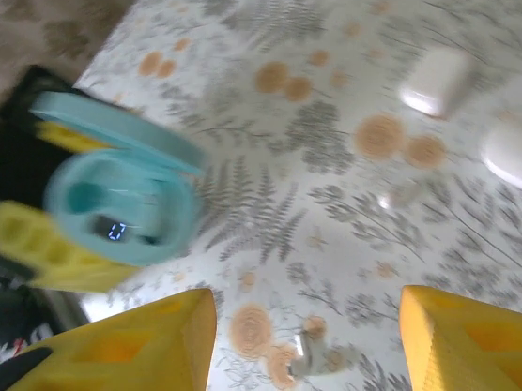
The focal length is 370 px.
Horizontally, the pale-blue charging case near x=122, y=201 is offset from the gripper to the left.
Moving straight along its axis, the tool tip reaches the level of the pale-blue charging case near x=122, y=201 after 5 centimeters.
